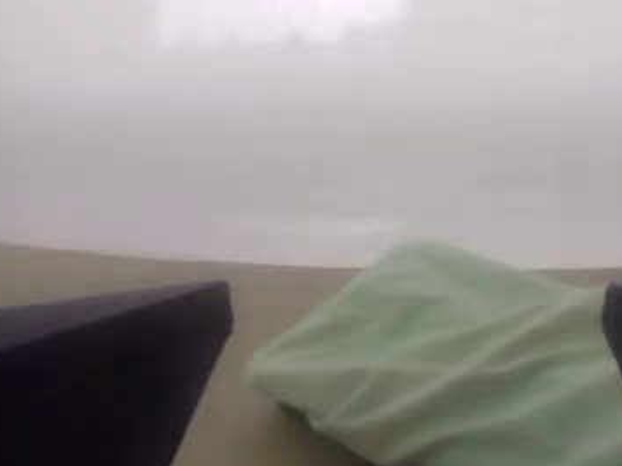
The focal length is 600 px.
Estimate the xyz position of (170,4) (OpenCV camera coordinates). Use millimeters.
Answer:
(-174, -262, 662)

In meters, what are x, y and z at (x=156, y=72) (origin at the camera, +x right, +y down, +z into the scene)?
(-0.191, -0.186, 0.690)

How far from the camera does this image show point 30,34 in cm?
71.5

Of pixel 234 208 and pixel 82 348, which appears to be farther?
pixel 234 208

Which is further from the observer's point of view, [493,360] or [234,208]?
[234,208]

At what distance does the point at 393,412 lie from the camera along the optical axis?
0.28 metres

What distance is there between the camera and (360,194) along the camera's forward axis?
0.68 metres

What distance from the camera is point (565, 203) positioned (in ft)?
2.07

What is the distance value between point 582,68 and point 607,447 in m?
0.47

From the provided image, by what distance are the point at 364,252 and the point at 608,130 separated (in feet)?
1.02

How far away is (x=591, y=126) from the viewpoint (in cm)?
59.9

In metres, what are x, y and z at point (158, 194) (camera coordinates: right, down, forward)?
(-0.192, -0.044, 0.736)

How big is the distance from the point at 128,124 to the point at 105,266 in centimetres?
20.8

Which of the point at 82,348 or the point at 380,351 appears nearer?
the point at 82,348

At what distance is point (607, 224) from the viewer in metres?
0.63

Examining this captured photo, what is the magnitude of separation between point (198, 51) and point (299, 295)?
0.33m

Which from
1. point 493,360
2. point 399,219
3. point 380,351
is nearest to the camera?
point 493,360

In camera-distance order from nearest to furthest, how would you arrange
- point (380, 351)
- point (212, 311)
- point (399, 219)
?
point (212, 311) → point (380, 351) → point (399, 219)

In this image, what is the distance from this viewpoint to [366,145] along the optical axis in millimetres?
660

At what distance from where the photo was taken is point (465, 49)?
1.985 feet

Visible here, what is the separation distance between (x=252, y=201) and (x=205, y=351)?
611mm

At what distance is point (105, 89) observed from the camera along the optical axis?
71.2cm
